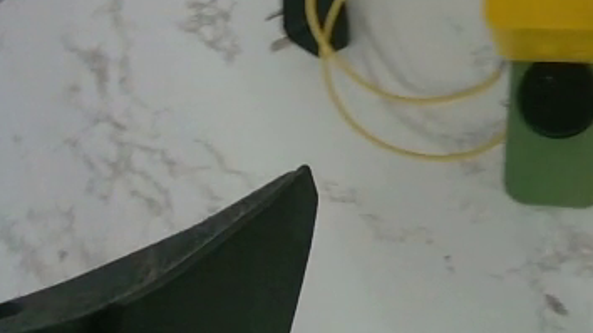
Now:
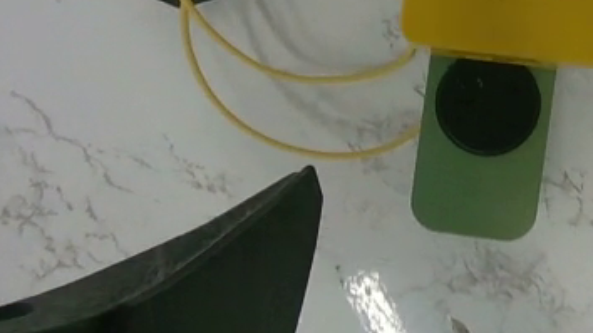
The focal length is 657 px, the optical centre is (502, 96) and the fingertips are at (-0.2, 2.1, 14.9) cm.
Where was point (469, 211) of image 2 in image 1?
[550, 186]
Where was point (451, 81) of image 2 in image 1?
[528, 82]
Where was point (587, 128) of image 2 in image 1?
out of view
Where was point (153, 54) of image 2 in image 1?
[298, 97]
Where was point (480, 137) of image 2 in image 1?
[554, 123]
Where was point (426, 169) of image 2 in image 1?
[513, 159]
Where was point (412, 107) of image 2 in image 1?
[499, 118]
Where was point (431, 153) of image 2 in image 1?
[516, 145]
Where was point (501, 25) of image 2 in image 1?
[554, 7]
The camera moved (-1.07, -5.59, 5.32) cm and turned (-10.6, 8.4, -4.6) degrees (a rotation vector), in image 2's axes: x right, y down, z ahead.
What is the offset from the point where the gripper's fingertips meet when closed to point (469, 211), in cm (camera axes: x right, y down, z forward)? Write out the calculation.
Same point in image 1: (550, 186)
Lens distortion: small
Corrected for the turn = (550, 186) rotated by (10.6, -8.4, 4.6) degrees = (451, 63)
Shift in y = 63 - 211 = -148 px
Pixels from centre = 63 - 96 = -33 px
Depth = (focal length * move down - pixels from centre * move ahead) / shift = (657 * (-5.59) - (-33) * 5.32) / (-148) = (-3672.63 - (-175.56)) / (-148) = -3497.07 / (-148) = 23.6 cm
Right of the camera = (x - centre x) * depth / focal length = (469 - 502) * 23.6 / 657 = -1.2 cm
Down from the camera = (y - centre y) * depth / focal length = (211 - 96) * 23.6 / 657 = 4.1 cm
From the fingertips = (right, down, depth) - fingertips = (-1.2, 4.1, 23.6) - (-0.2, 2.1, 14.9) = (-1.0, 2.0, 8.7) cm
Between the fingers? no
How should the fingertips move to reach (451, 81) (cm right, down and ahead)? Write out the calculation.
Same point in image 1: (528, 82)
Lens distortion: small
Corrected for the turn = (528, 82) rotated by (10.6, -8.4, 4.6) degrees = (437, -44)
Shift in y = -44 - 81 = -125 px
Pixels from centre = -44 - 96 = -140 px
Depth = (focal length * move down - pixels from centre * move ahead) / shift = (657 * (-5.59) - (-140) * 5.32) / (-125) = (-3672.63 - (-744.8)) / (-125) = -2927.83 / (-125) = 23.4 cm
Right of the camera = (x - centre x) * depth / focal length = (451 - 502) * 23.4 / 657 = -1.8 cm
Down from the camera = (y - centre y) * depth / focal length = (81 - 96) * 23.4 / 657 = -0.5 cm
From the fingertips = (right, down, depth) - fingertips = (-1.8, -0.5, 23.4) - (-0.2, 2.1, 14.9) = (-1.6, -2.6, 8.5) cm
Between the fingers? no
